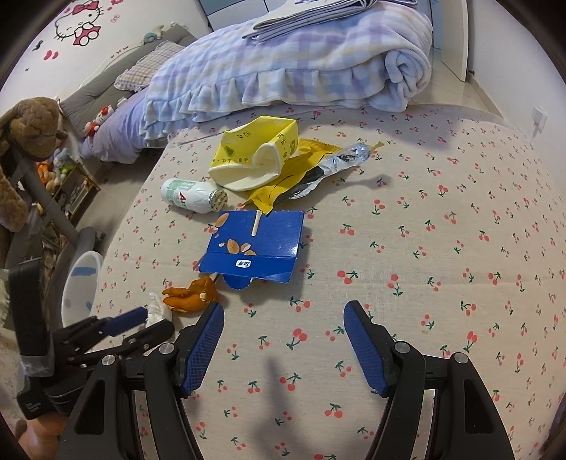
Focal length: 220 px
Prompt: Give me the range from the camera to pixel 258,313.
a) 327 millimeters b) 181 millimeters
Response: b) 181 millimeters

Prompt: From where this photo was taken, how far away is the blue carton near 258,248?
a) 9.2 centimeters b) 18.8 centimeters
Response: b) 18.8 centimeters

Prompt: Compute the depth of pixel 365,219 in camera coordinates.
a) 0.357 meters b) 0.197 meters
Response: b) 0.197 meters

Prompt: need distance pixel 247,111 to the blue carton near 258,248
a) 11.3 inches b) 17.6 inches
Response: a) 11.3 inches

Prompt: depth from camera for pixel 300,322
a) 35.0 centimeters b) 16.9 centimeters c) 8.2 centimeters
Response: b) 16.9 centimeters

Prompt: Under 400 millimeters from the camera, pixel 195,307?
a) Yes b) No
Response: a) Yes

